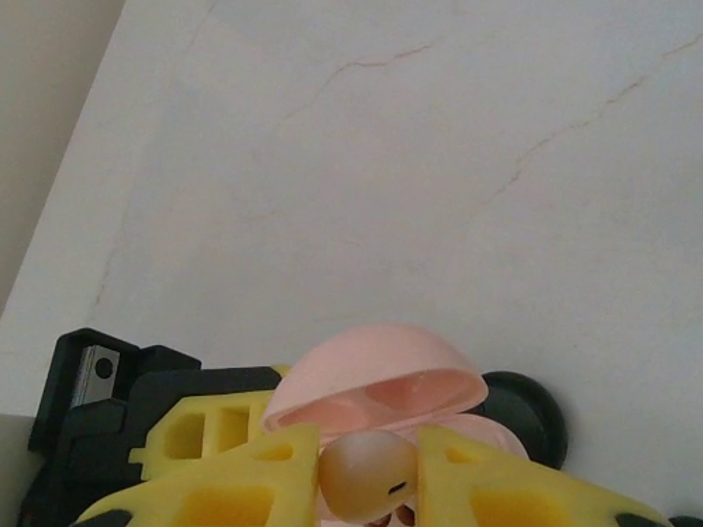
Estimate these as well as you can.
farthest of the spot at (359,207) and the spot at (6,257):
the spot at (6,257)
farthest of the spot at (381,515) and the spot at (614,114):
the spot at (614,114)
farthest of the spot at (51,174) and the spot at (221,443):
the spot at (51,174)
